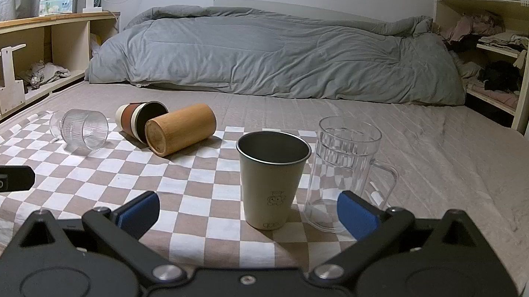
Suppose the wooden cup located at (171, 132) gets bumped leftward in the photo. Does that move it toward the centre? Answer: no
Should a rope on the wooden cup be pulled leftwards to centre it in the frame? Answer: no
